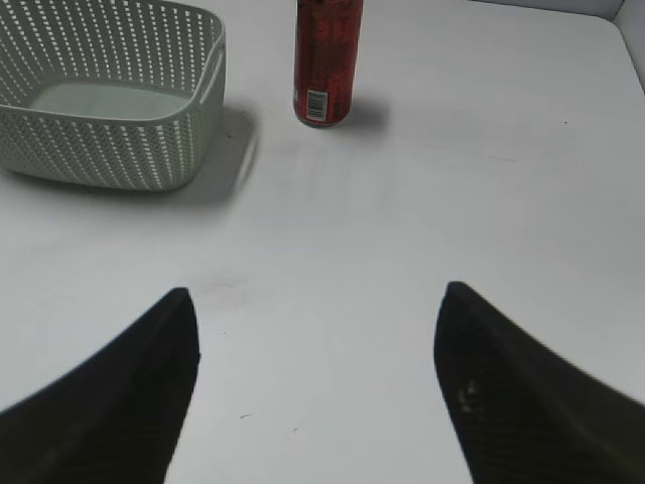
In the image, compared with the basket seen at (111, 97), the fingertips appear lower.
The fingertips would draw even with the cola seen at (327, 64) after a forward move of 33.0 centimetres.
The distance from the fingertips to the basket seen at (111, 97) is 43.3 centimetres.
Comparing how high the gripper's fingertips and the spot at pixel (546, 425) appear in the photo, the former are higher.
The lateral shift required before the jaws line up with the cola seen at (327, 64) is 1.2 centimetres to the right.
